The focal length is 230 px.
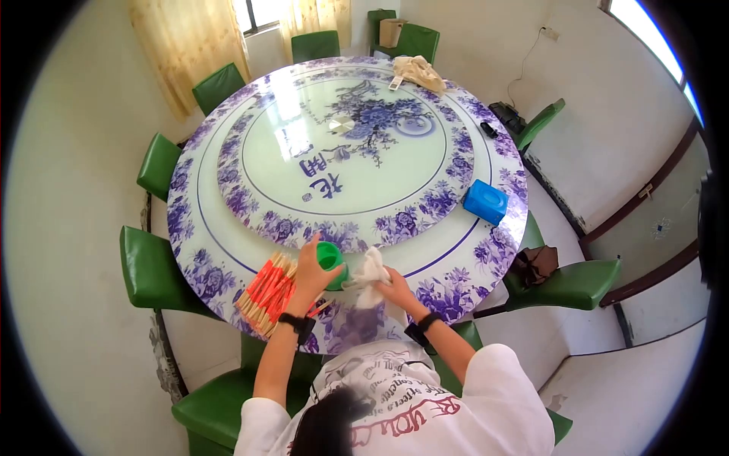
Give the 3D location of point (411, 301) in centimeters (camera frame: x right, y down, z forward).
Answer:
(11.7, 15.8, 50.2)

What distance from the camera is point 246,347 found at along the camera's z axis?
82.3 centimetres

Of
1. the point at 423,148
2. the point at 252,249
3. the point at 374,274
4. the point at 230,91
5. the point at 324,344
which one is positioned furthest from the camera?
the point at 230,91

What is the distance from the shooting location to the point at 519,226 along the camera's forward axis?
2.448 ft

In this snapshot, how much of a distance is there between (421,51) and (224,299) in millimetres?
2201

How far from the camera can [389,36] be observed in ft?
5.748

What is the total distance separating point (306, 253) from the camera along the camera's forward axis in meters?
0.527

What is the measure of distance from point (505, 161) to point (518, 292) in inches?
25.04

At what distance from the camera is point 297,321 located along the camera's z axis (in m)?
0.440

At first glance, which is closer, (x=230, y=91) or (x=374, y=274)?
(x=374, y=274)

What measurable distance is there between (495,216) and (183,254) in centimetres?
114.2

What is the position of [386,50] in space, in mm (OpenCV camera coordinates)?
(282, -1897, 1903)

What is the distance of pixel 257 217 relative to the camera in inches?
29.19

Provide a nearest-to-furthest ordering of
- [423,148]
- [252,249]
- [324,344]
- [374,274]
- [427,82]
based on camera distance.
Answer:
[374,274]
[324,344]
[252,249]
[423,148]
[427,82]

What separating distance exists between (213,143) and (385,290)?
103.5 centimetres

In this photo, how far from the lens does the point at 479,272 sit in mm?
682

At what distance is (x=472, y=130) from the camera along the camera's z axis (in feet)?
3.094

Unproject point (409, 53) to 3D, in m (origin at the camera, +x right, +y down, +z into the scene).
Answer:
(0.433, -1.530, 1.551)

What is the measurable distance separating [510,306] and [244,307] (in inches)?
47.84

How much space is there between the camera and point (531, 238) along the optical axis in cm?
101.5

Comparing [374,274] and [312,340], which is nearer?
[374,274]

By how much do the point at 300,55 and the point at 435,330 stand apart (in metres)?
1.870

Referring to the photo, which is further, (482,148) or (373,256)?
(482,148)
